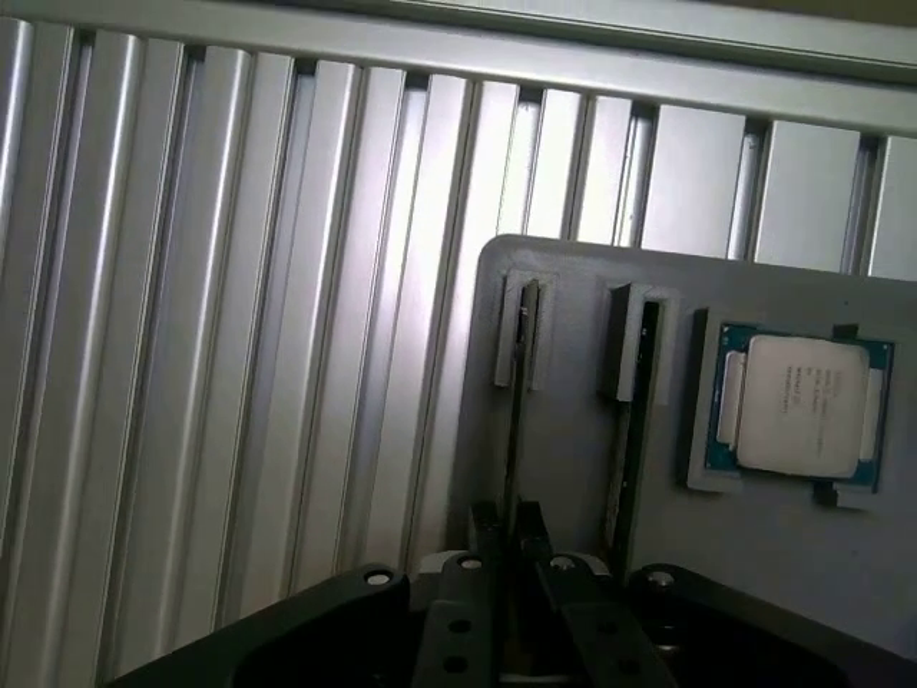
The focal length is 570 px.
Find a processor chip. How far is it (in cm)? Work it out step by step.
Pixel: (804, 390)
Edges: (795, 473), (811, 339)
Apparent size = √((811 − 795)² + (473 − 339)²) = 135 px
True size ≈ 4.2 cm
Distance from the camera = focal length × true size ÷ apparent size = 570 × 4.2 ÷ 135 = 17.7 cm
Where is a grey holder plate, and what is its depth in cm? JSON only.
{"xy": [836, 565], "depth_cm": 18.6}
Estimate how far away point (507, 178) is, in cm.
19.7
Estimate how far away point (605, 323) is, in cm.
18.9
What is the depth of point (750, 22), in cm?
19.1
